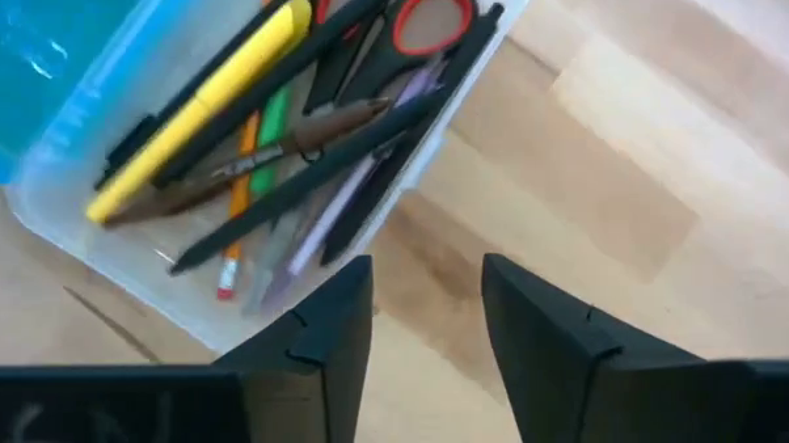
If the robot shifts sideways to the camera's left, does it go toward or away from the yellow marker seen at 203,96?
toward
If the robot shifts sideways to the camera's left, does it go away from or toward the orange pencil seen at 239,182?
toward
